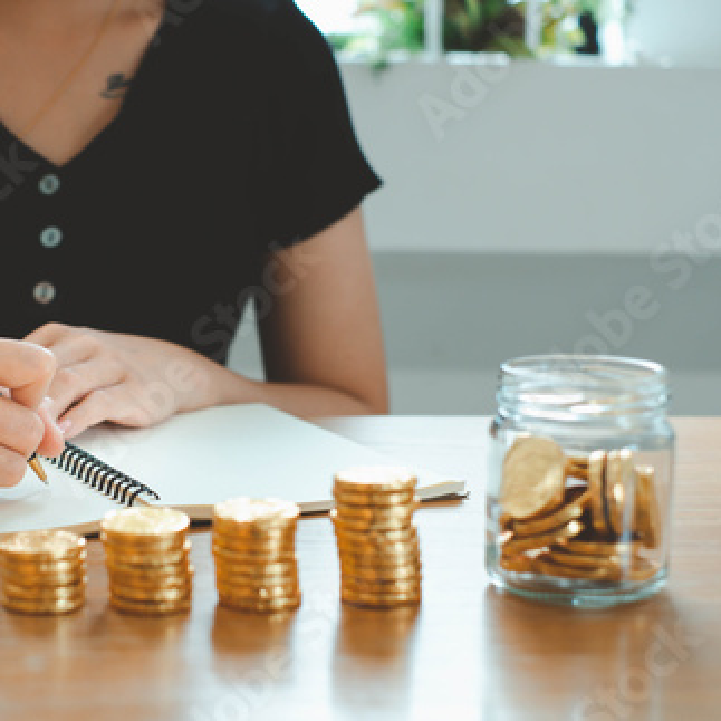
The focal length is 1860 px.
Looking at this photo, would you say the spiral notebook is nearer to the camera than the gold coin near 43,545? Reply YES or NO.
NO
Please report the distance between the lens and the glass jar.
I'd estimate 66.0 centimeters.
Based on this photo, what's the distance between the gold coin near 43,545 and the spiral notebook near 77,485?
That's roughly 14.9 centimeters.
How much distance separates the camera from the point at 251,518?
Close to 65.1 centimeters.
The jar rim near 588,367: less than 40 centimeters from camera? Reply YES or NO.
NO
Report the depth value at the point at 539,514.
It's about 66.1 centimeters away.
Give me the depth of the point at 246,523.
I'd estimate 65.0 centimeters.
